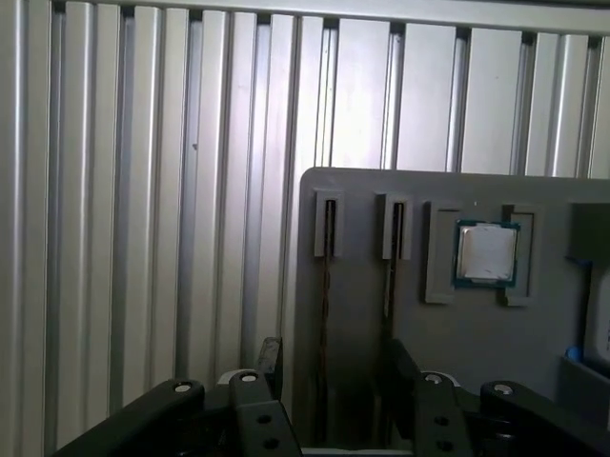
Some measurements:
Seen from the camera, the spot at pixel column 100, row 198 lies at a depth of 22.3 cm.
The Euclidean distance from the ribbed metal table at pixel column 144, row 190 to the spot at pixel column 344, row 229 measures 12.1 cm.
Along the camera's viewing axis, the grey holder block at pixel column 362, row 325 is 22.2 cm out.
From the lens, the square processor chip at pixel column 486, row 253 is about 20.8 cm away.
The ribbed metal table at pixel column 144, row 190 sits 22.3 cm from the camera.
